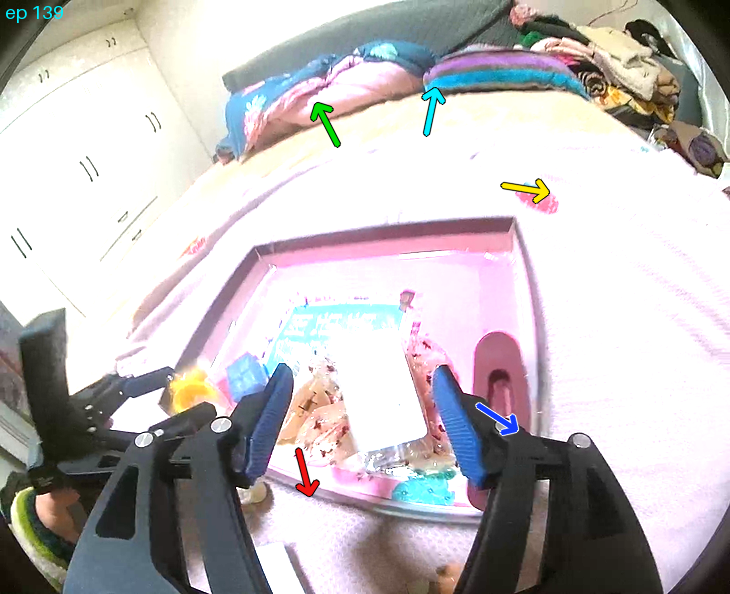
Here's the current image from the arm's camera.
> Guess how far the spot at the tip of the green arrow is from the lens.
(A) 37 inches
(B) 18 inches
A
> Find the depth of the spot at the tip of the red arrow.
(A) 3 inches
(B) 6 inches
B
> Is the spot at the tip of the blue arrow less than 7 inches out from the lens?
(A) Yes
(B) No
A
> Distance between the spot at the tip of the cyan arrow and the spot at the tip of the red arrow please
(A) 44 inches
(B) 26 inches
A
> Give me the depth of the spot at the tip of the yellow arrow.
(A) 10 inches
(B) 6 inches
A
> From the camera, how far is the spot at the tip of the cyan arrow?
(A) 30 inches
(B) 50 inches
A
